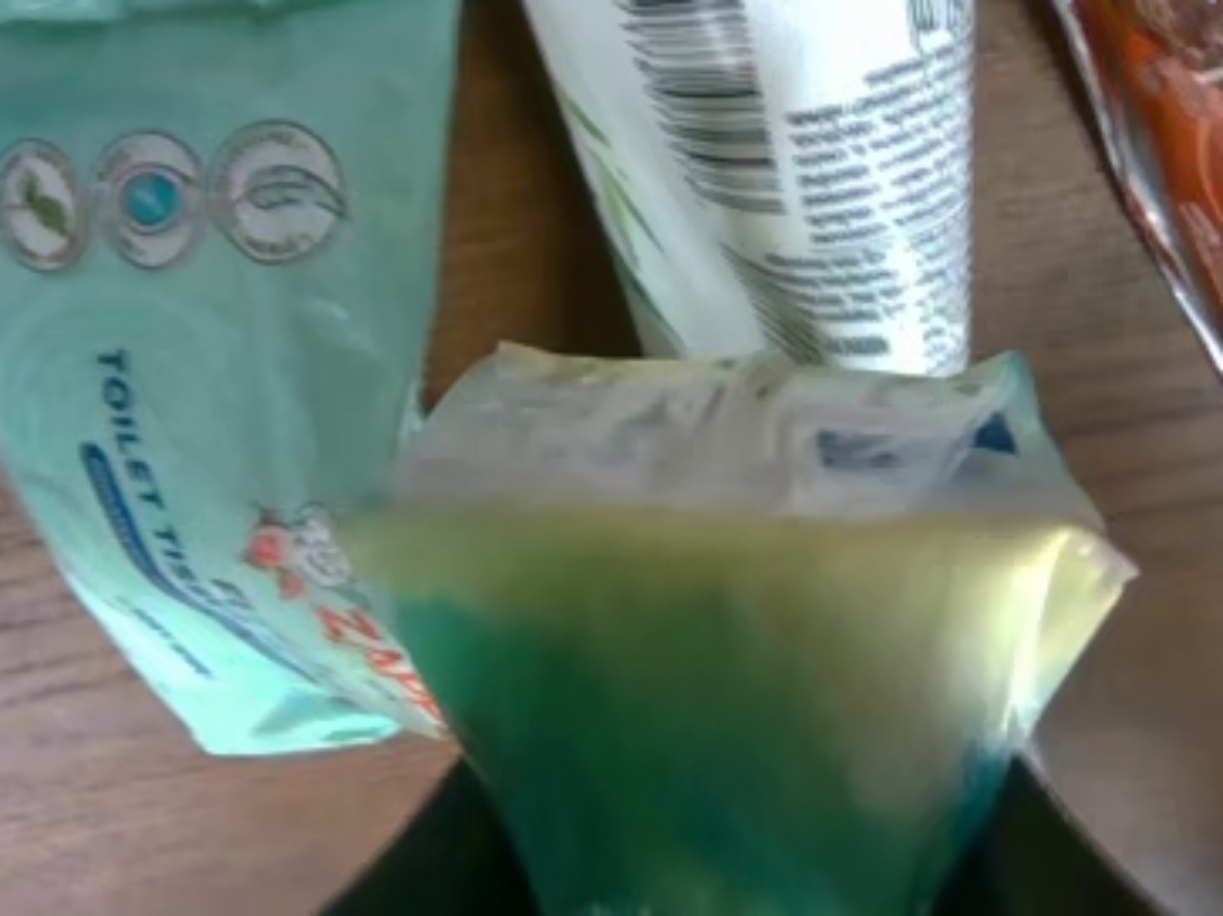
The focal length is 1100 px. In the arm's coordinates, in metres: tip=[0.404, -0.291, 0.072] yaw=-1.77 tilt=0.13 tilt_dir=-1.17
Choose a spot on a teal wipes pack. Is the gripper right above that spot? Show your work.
Teal wipes pack: at (149, 122)
Where the gripper would land: (687, 339)
Error right in the picture ≈ -0.059 m
Error up in the picture ≈ 0.042 m
Picture right, in the arm's axes = (cos(yaw), sin(yaw)) = (cos(-1.77), sin(-1.77)) = (-0.198, -0.980)
Picture up, in the arm's axes = (-sin(yaw), cos(yaw)) = (0.980, -0.198)
Move = error right * picture right + error up * picture up = -0.059 * (-0.198, -0.980) + 0.042 * (0.980, -0.198) = (0.053, 0.050) m
Goal = tip + move = (0.404, -0.291) + (0.053, 0.050) = (0.457, -0.241) m
Distance to move = sqrt(0.053^2 + 0.050^2) = 0.073 m
Lined up (within 0.02 m)? 0.073 >= 0.02, so no
